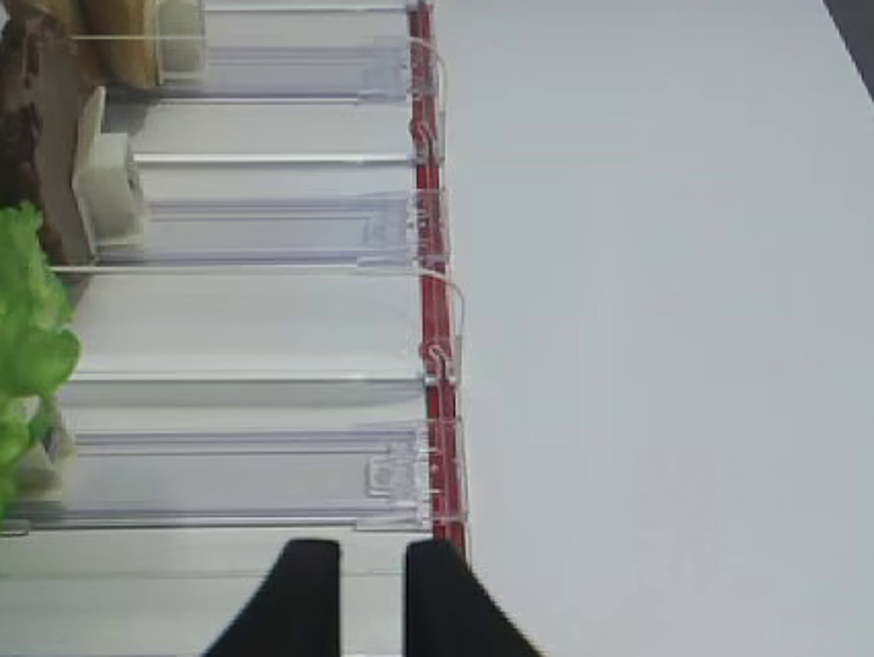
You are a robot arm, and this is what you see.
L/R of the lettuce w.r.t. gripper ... Left
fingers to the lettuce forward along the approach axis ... 0.129 m
